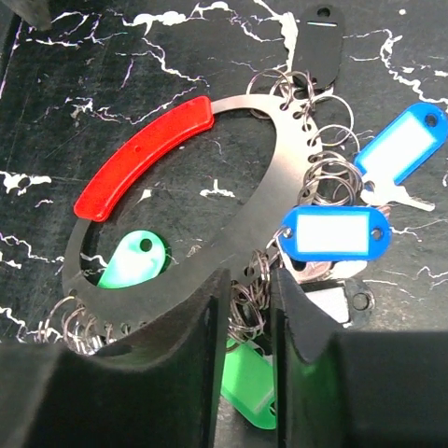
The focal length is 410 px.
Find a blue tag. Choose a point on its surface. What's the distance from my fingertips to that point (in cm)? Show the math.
Where the fingertips would meet: pixel (248, 276), depth ≈ 14.9 cm
Blue tag: pixel (333, 233), depth ≈ 16.0 cm
Ahead = object depth - fingertip depth = 16.0 - 14.9 = 1.1 cm
Right of the fingertips ≈ 3.3 cm
Down from the fingertips ≈ -1.5 cm
Total distance = sqrt(ahead^2 + right^2 + down^2) = sqrt(1.1^2 + 3.3^2 + (-1.5)^2) = 3.8 cm
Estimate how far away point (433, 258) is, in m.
0.167
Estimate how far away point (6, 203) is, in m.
0.202
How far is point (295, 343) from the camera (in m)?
0.075
